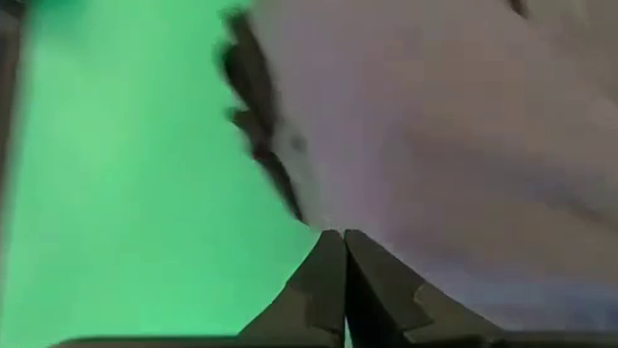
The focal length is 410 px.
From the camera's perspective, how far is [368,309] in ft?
0.254

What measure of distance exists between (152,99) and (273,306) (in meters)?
0.237

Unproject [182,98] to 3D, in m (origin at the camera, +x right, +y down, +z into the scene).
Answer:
(-0.082, -0.049, 0.266)

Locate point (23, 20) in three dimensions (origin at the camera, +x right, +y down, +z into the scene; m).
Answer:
(-0.202, -0.108, 0.287)

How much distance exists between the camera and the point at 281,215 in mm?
254

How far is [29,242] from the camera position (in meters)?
0.283

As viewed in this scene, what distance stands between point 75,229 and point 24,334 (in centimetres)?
8.7

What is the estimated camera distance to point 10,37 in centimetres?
28.9

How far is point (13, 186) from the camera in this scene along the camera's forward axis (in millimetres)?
287

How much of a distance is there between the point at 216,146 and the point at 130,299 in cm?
11.9

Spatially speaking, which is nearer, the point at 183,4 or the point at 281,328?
the point at 281,328

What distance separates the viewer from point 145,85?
0.271 metres

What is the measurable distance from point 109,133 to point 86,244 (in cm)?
7.8

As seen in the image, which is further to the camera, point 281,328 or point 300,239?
point 300,239

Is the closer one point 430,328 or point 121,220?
point 430,328

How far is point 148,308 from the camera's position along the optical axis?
0.876ft

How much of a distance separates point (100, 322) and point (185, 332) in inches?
2.47

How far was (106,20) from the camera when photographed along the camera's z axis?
27.7cm

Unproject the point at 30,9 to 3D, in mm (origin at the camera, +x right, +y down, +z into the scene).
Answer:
(-196, -115, 286)

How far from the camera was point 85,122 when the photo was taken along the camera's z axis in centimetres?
27.8

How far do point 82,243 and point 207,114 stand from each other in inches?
4.95
